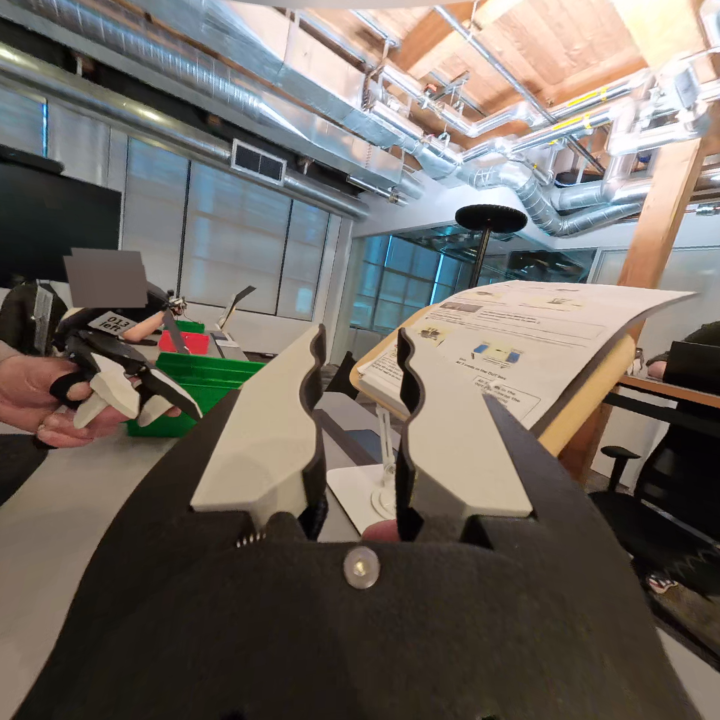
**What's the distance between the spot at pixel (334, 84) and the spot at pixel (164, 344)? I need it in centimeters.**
241.4 centimeters

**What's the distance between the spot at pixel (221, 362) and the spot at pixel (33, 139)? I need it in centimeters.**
507.3 centimeters

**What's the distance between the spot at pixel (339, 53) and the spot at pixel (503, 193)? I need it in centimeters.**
203.1 centimeters

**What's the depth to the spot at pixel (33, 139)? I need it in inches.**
136.2 inches

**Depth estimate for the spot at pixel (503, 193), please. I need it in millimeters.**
3110 millimeters

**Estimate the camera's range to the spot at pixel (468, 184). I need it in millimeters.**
3142 millimeters

